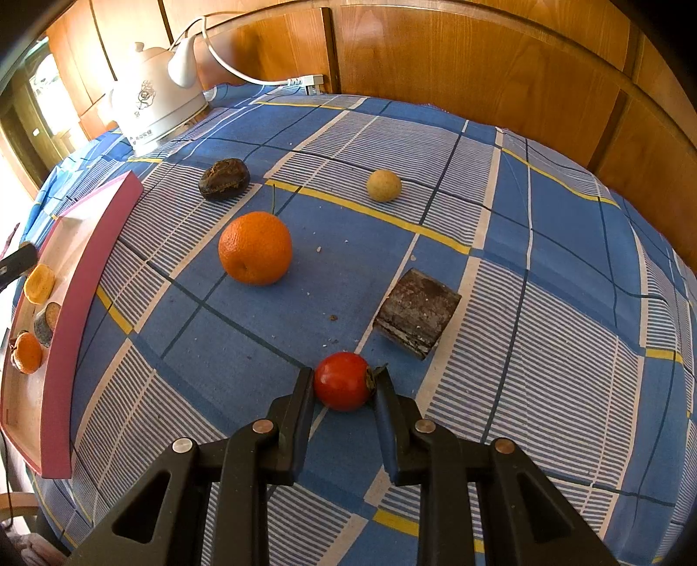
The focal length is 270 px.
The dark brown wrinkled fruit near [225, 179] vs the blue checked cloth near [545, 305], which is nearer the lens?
blue checked cloth
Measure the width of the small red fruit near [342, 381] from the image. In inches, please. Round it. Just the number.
1
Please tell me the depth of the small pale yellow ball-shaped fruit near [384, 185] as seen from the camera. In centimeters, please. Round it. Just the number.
16
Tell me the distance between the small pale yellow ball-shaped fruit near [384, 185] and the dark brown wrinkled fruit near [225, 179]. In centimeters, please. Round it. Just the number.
12
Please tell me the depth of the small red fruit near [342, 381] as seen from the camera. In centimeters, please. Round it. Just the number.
10
